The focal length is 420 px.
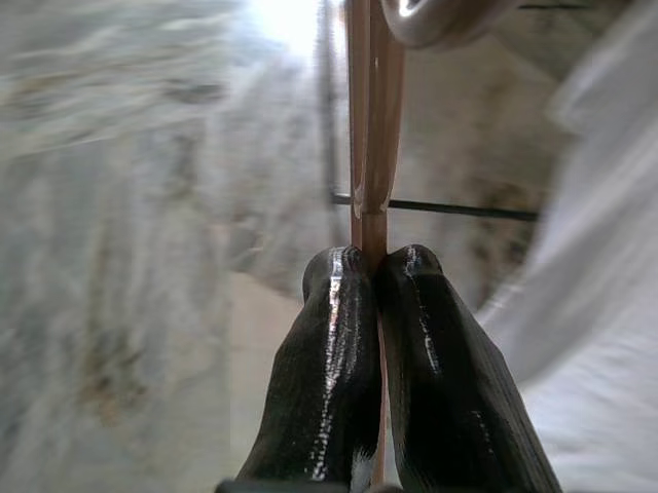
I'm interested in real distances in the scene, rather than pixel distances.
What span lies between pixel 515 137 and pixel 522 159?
59 millimetres

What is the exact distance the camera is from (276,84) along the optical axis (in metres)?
1.07

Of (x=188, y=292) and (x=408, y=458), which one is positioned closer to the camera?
(x=408, y=458)

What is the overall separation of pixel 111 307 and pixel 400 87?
36.83 inches

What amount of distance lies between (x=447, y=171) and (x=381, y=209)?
85.9 centimetres

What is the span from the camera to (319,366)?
6.0 cm

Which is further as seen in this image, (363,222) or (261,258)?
(261,258)

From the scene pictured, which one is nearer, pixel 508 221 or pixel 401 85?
pixel 401 85

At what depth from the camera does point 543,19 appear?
1.05m

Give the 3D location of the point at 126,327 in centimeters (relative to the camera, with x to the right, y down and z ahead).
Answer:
(-40.9, 17.1, 85.6)

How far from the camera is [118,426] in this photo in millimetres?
800

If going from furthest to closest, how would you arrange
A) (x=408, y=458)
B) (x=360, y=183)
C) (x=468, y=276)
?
(x=468, y=276)
(x=360, y=183)
(x=408, y=458)

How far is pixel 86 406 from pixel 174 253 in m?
0.34

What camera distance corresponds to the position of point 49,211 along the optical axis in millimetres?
991

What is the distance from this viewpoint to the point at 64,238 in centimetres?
95.2

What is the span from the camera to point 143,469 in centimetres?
77.4

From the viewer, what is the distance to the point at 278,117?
102.5 centimetres

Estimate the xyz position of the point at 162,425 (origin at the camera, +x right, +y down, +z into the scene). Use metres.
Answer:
(-0.310, 0.343, 0.791)

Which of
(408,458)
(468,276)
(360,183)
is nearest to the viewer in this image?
(408,458)

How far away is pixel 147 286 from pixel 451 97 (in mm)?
802

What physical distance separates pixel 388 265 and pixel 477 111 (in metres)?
0.98

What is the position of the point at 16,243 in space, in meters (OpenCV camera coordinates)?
(-0.711, 0.001, 0.963)

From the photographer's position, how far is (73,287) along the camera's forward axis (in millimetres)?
902
